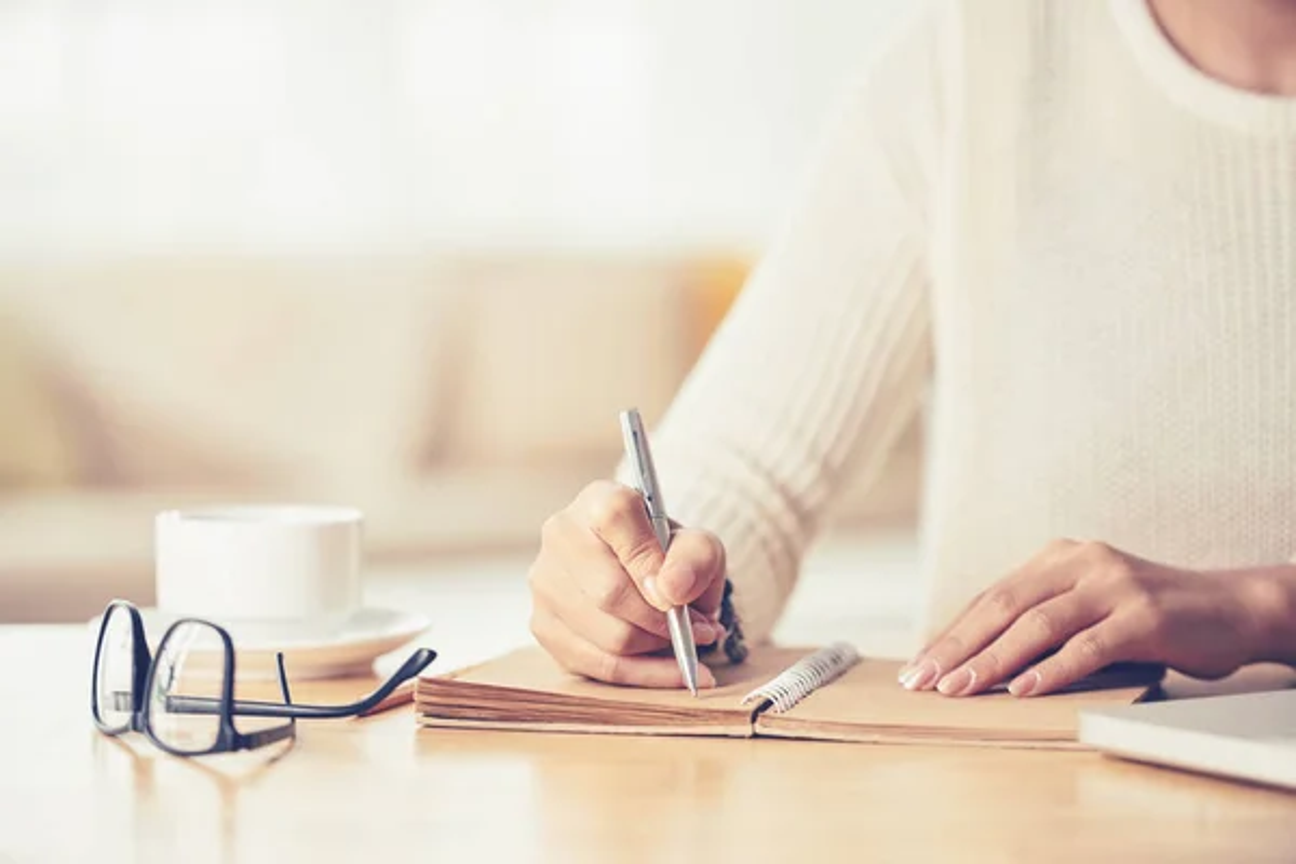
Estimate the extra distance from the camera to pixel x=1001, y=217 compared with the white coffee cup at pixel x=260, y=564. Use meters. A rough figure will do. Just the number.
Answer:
0.3
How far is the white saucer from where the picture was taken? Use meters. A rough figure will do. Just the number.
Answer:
1.3
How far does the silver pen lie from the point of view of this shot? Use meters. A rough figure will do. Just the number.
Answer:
1.3
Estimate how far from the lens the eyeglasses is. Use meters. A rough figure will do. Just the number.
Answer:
1.3
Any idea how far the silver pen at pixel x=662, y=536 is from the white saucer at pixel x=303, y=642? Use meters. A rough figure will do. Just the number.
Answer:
0.2
